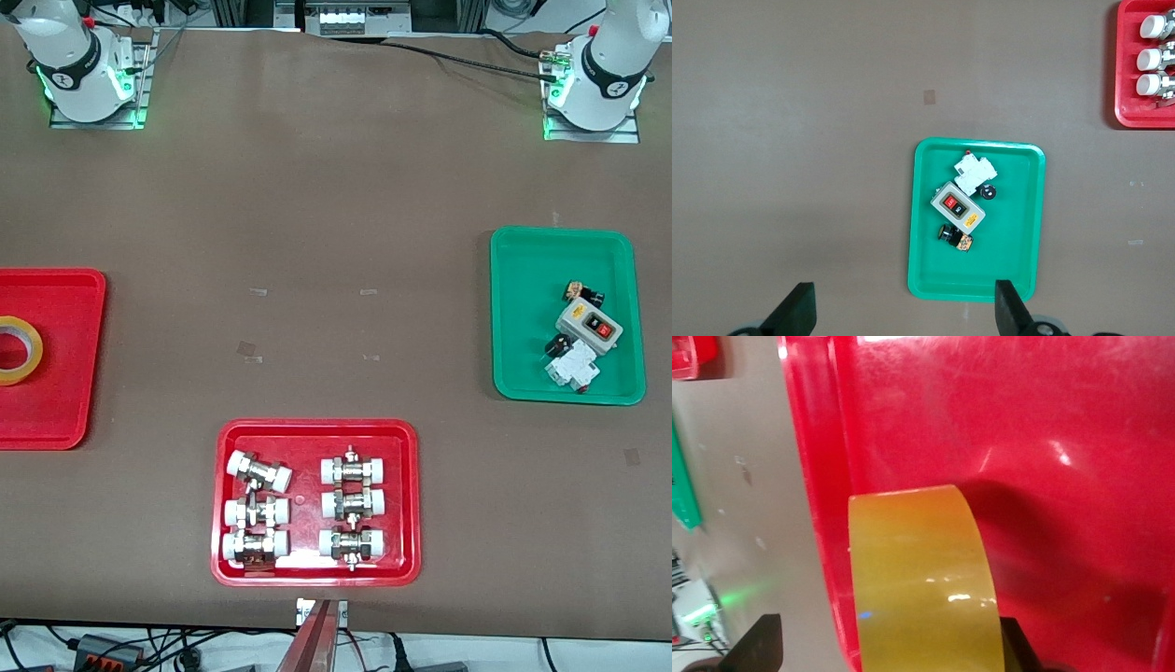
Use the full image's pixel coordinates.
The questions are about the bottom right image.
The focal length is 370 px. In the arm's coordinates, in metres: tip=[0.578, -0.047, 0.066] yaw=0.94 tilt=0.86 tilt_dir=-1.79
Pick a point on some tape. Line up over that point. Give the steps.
Tape: pixel (919, 595)
Spot straight below the gripper: (985, 562)
Gap right in the image ~ 0.026 m (measured in the arm's xy plane; from this camera angle, the point appears left of the landing spot)
Gap up in the image ~ 0.036 m (measured in the arm's xy plane; from this camera angle, the point appears below the landing spot)
Image right, in the arm's axes = (cos(yaw), sin(yaw)) = (cos(0.94), sin(0.94)) = (0.590, 0.808)
Image up, in the arm's axes = (-sin(yaw), cos(yaw)) = (-0.808, 0.590)
Move = gap right * image right + gap up * image up = 0.026 * (0.590, 0.808) + 0.036 * (-0.808, 0.590) = (-0.014, 0.042) m
Target = tip + move = (0.578, -0.047) + (-0.014, 0.042) = (0.564, -0.005) m
Length of the move = sqrt((-0.014)**2 + 0.042**2) = 0.044 m
Lined up before moving (within 0.02 m)? 0.044 >= 0.02, so no
